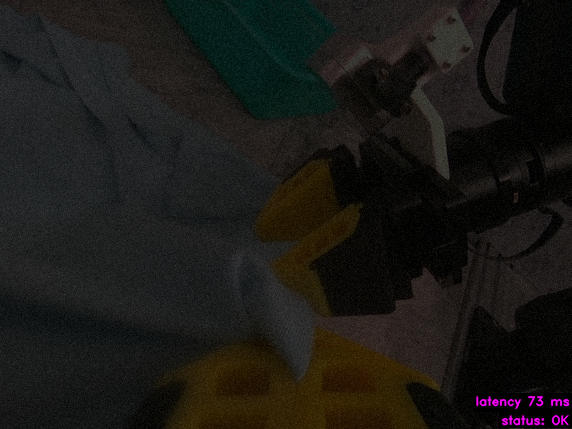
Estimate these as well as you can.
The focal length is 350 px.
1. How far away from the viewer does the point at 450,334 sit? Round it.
45 cm
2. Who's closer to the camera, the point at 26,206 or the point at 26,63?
The point at 26,206
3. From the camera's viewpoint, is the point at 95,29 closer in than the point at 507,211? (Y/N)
N
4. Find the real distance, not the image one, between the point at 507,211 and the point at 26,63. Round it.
42 cm
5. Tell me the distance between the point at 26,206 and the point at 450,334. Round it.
47 cm
